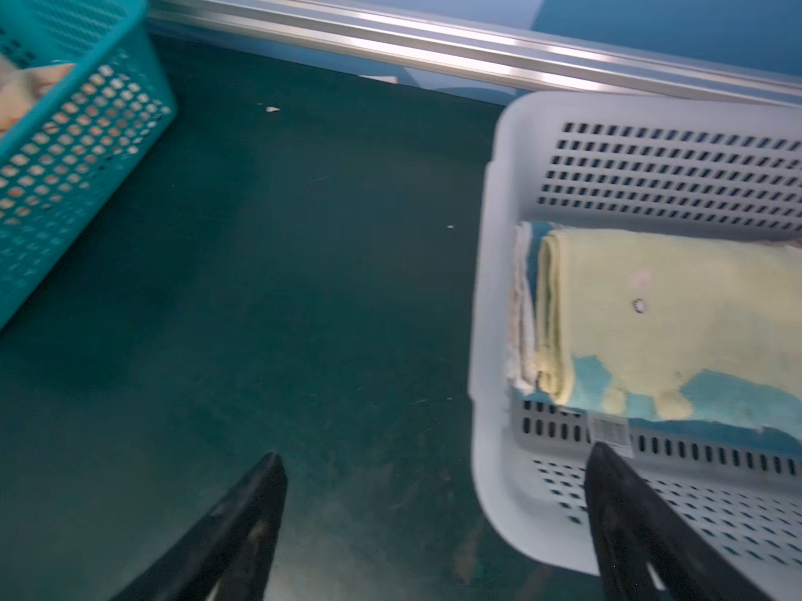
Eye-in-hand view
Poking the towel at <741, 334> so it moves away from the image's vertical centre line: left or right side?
Left
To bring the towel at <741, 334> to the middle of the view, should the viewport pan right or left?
Right
